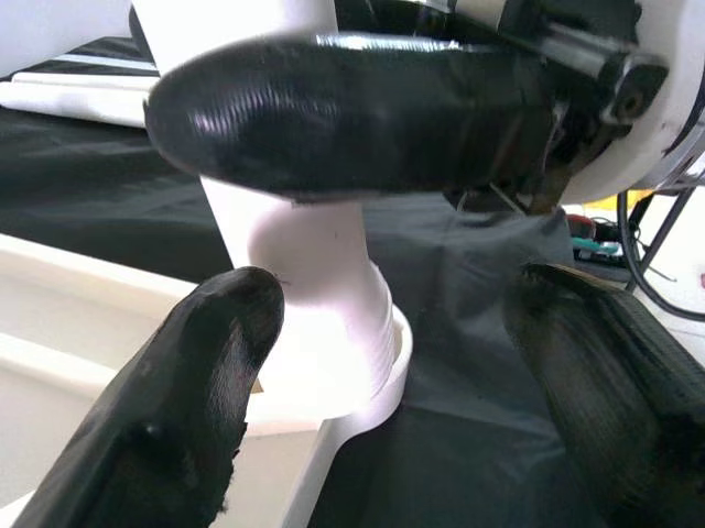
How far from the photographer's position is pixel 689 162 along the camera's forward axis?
0.114 m

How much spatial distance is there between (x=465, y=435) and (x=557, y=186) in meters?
0.146

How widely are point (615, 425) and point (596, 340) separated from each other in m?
0.013

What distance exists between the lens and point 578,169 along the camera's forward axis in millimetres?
100

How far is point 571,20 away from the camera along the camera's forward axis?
85 millimetres

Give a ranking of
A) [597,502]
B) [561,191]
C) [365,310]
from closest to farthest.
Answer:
1. [597,502]
2. [561,191]
3. [365,310]

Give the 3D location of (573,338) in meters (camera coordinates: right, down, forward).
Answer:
(0.036, 0.014, 0.074)

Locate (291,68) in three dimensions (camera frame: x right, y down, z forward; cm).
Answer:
(-0.9, -2.6, 6.1)

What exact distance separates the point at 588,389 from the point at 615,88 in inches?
2.04

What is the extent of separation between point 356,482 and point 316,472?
2.2cm

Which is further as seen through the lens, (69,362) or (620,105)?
(69,362)

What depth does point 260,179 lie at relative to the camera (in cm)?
6.7

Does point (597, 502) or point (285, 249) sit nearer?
point (597, 502)

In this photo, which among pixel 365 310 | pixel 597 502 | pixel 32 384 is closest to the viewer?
pixel 597 502

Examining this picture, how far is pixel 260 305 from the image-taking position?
8.8 centimetres

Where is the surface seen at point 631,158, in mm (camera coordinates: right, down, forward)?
(64, -23, 104)

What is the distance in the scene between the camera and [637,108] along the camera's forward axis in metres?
0.082

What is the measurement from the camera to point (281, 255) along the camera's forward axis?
10.8 centimetres

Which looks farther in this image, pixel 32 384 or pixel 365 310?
pixel 32 384

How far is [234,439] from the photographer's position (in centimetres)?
7.4

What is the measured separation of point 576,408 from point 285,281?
0.233 feet

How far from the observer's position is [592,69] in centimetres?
8.0

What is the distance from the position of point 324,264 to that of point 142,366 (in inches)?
2.16
